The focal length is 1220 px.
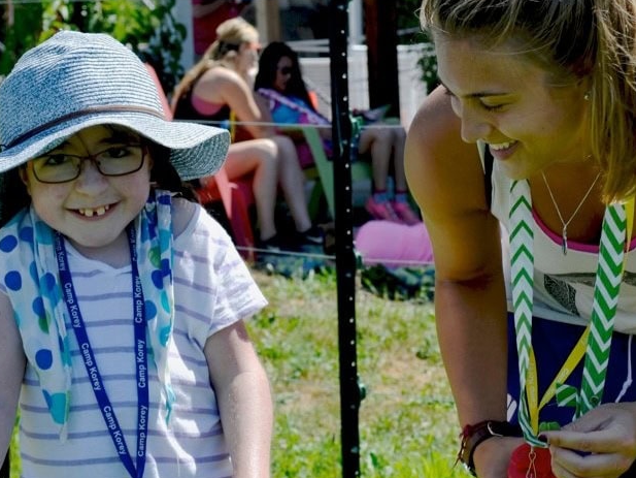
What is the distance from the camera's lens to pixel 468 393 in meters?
2.26

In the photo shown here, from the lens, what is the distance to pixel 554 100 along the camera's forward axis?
5.78ft

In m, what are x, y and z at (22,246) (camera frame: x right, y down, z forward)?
(-0.52, 0.01, 2.15)

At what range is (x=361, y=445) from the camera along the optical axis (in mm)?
3873

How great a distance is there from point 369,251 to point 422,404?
6.22 feet

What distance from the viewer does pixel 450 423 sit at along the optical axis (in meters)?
4.12

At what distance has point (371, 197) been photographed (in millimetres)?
6526

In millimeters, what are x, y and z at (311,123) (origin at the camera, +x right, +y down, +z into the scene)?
(-35, -655, 6913)

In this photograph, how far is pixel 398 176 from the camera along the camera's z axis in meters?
6.44

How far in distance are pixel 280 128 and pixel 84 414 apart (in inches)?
188

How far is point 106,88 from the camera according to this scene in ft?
6.95

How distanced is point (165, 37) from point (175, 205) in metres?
5.63

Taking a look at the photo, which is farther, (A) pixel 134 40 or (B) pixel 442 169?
(A) pixel 134 40

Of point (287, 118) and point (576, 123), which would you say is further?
point (287, 118)

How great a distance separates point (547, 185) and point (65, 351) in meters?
0.86

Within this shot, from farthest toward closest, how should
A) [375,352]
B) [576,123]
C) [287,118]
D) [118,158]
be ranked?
[287,118] > [375,352] > [118,158] > [576,123]

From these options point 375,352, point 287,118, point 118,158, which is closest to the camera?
point 118,158

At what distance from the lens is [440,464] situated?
348 centimetres

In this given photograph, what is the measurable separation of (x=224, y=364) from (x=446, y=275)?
0.46m

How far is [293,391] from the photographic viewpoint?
4582 millimetres

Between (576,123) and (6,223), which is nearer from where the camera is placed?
(576,123)

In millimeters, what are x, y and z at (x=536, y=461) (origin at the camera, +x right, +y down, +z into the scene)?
(349, 356, 1952)

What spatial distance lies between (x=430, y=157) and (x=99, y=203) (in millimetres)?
573
